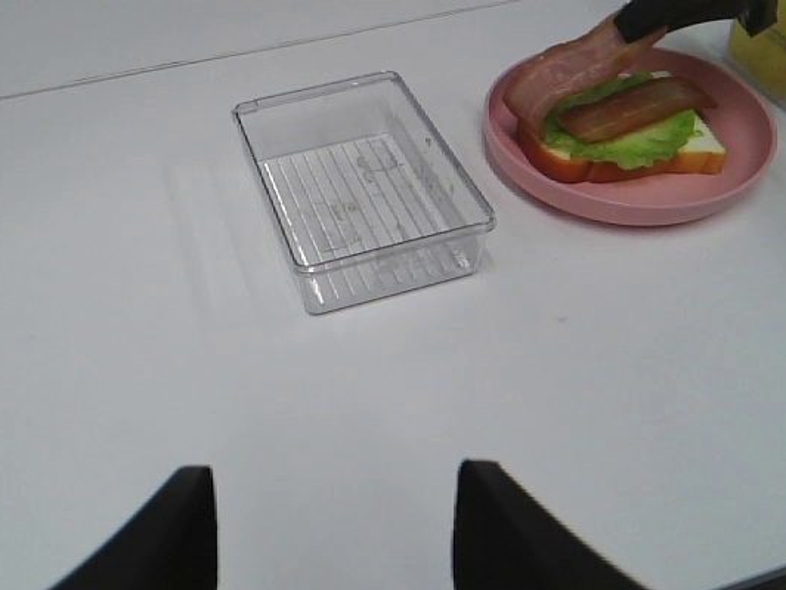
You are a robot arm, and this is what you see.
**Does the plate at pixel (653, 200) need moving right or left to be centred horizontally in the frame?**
left

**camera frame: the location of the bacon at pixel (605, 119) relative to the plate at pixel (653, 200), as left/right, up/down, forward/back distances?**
left 0.028 m; up 0.063 m; forward 0.018 m

